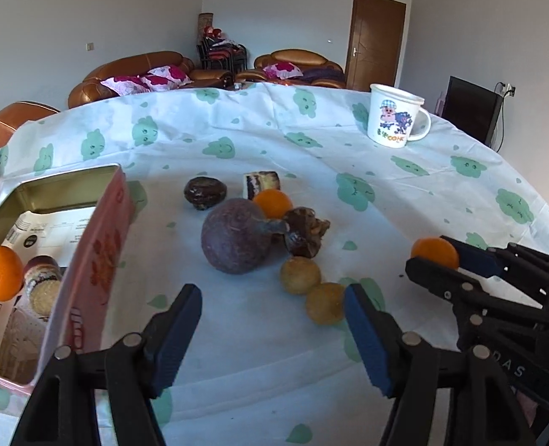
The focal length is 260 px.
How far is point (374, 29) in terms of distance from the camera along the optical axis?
3.14m

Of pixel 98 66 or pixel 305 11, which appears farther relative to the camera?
pixel 305 11

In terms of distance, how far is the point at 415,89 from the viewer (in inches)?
122.06

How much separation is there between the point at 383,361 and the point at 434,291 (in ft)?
0.30

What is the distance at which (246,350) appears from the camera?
0.439ft

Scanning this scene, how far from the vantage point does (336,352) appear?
135mm

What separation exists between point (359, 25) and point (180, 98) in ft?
14.49

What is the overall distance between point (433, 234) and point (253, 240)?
0.616ft

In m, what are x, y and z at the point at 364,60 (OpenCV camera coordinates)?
(1.528, -2.733, 3.522)

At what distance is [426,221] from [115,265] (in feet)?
0.96

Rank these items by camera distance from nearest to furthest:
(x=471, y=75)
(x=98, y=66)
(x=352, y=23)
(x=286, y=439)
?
1. (x=286, y=439)
2. (x=471, y=75)
3. (x=98, y=66)
4. (x=352, y=23)

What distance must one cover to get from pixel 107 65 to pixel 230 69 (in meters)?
2.05

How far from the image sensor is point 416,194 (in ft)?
0.93

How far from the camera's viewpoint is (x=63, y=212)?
20.9 centimetres

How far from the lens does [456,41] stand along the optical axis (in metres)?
1.88

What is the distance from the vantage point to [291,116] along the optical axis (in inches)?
16.75

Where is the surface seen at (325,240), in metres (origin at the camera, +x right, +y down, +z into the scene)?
(0.042, 0.015, 0.211)

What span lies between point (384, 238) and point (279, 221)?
0.11 metres

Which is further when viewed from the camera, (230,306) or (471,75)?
(471,75)

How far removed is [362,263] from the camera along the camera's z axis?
0.19 metres

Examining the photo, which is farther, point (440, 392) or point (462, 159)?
point (462, 159)

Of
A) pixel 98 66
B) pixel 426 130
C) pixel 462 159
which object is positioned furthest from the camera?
pixel 98 66

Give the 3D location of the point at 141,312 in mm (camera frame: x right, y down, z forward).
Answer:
(-86, 58, 144)
